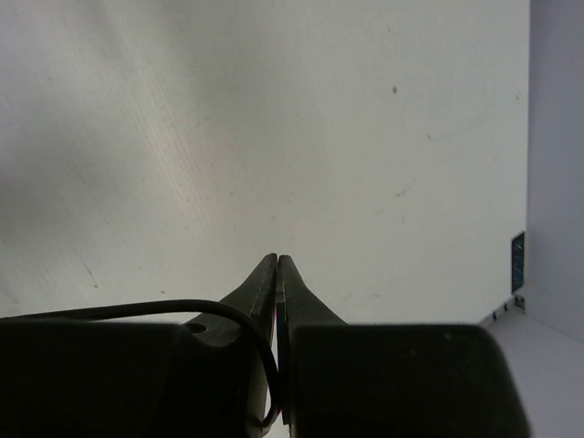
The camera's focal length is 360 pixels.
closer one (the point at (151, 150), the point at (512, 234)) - The point at (151, 150).
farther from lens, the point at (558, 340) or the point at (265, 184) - The point at (558, 340).
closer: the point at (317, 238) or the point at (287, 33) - The point at (287, 33).
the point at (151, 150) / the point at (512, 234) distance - 509 mm.
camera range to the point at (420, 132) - 389 mm.
